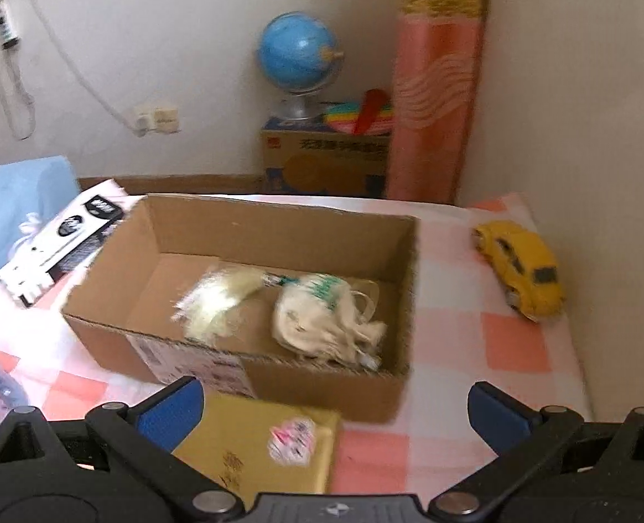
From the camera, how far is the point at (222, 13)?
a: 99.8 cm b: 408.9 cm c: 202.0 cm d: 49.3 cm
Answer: a: 99.8 cm
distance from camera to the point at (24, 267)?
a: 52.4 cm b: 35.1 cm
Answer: b: 35.1 cm
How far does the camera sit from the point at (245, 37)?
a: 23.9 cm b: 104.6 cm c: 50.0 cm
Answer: b: 104.6 cm
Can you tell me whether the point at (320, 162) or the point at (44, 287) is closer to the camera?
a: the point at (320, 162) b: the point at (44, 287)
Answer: b: the point at (44, 287)
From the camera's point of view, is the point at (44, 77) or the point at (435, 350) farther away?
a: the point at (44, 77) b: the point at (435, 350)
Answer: a: the point at (44, 77)
